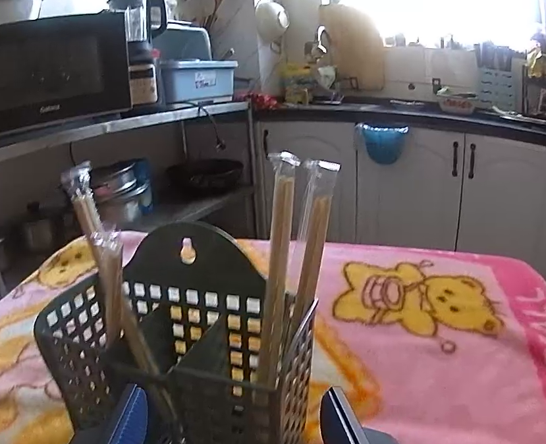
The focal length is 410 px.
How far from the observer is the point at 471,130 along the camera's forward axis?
1.29m

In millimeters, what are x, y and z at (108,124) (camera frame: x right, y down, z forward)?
(-416, -268, 972)

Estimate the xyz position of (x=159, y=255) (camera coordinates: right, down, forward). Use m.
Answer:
(-0.077, 0.022, 0.268)

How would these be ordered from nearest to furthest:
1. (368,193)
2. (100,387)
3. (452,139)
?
(100,387)
(452,139)
(368,193)

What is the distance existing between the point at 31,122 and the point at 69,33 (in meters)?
0.23

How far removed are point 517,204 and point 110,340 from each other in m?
1.45

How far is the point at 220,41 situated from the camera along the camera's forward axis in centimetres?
185.8

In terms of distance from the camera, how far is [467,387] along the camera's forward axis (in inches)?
12.25

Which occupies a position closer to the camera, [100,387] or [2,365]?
[100,387]

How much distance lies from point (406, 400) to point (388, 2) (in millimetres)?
2082

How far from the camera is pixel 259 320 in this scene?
258 millimetres

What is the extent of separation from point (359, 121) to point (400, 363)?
4.100 feet

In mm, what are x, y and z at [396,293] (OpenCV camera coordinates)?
(155, 84, 481)

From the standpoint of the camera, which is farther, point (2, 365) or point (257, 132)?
point (257, 132)

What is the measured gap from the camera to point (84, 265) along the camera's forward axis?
610 millimetres

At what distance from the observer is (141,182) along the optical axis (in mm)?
1171

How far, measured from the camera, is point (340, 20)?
1.86 metres

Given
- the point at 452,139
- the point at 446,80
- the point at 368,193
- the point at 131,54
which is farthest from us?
the point at 446,80

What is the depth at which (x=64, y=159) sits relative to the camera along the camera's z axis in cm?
126.3

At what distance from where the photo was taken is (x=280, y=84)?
6.743 feet

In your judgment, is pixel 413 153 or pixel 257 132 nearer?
pixel 413 153

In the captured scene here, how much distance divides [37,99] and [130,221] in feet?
1.49

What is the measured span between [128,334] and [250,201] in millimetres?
1528
